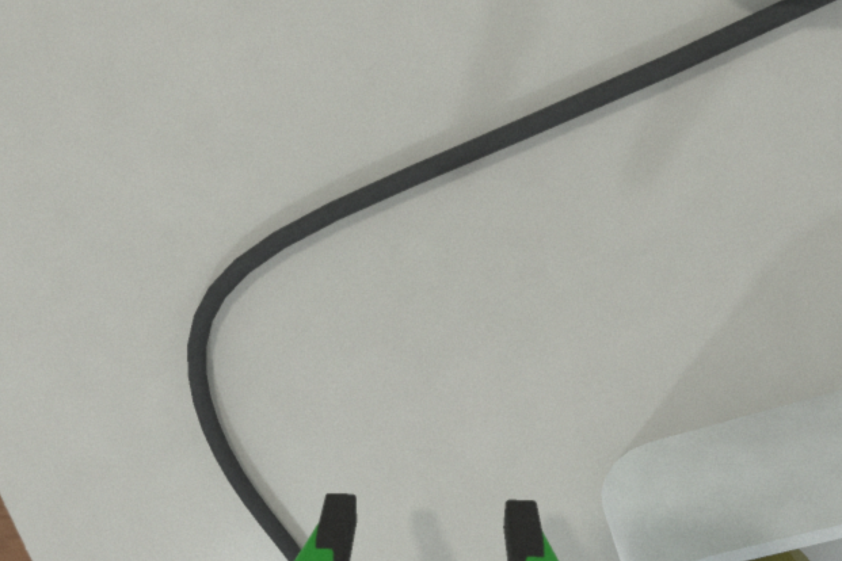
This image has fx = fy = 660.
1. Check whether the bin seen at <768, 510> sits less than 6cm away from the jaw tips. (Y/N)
N
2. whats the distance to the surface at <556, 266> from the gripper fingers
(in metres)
approximately 0.084m
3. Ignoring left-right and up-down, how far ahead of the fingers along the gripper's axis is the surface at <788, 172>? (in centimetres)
approximately 5.8cm
